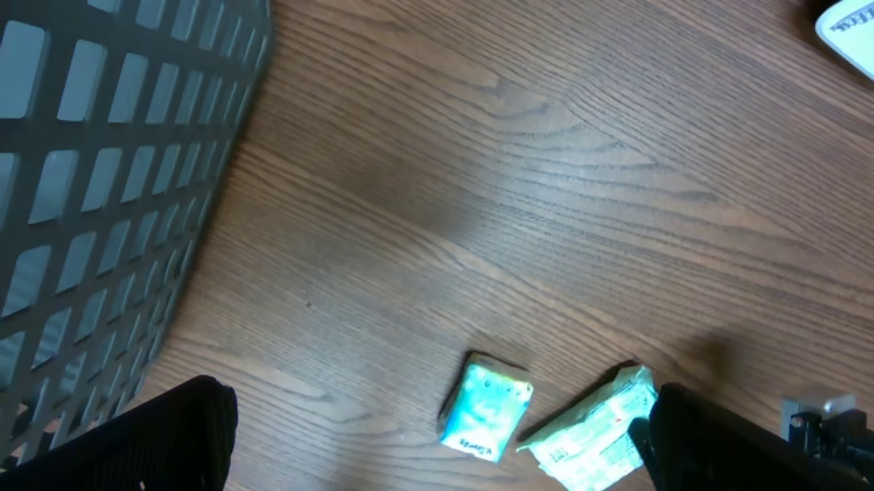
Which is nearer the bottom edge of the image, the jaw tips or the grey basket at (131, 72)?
the jaw tips
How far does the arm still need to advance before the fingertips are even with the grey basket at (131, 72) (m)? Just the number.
0.099
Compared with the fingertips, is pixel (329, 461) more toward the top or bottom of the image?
bottom
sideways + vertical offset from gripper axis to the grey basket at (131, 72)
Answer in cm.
left 11.1 / up 5.9
